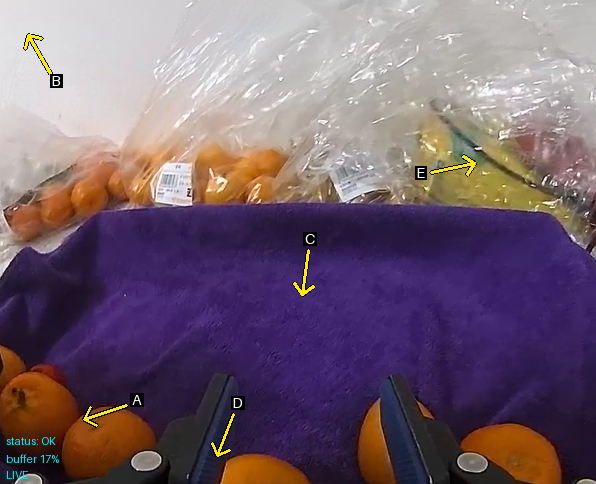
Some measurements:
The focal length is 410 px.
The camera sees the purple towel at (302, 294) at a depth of 9.1 inches.
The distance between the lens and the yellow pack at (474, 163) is 10.2 inches.
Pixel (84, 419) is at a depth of 5.5 inches.
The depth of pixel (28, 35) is 14.9 inches.
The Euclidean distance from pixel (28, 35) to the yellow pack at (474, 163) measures 20.3 inches.
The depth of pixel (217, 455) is 3.3 inches.
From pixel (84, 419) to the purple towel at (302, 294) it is 5.4 inches.
